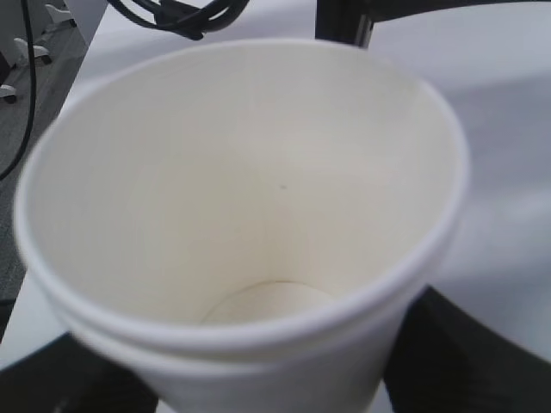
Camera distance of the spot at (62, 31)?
Approx. 2.241 m.
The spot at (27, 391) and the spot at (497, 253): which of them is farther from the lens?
The spot at (497, 253).
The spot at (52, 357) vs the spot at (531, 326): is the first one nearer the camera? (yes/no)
Yes.
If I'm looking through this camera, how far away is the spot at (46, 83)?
Approx. 1.794 m.
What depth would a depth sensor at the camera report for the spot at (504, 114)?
Approx. 0.269 m.
